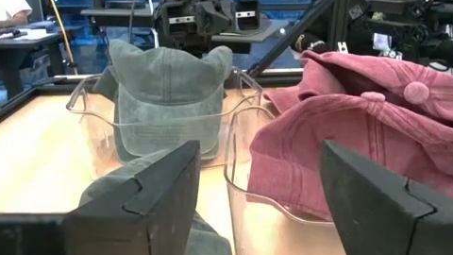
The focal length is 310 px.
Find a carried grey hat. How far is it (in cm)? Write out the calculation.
Pixel: (170, 93)
Opposite edges: (116, 98), (221, 104)
Span in pixels = √((221 − 116)² + (104 − 98)²) = 105 px
True span ≈ 15.6 cm
Depth = focal length × true span ÷ span in pixels = 310 × 15.6 ÷ 105 = 46.1 cm
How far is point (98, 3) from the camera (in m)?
1.06
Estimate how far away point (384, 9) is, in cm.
89.9
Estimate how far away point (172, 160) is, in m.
0.09
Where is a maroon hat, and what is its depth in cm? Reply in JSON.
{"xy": [407, 113], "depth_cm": 22.8}
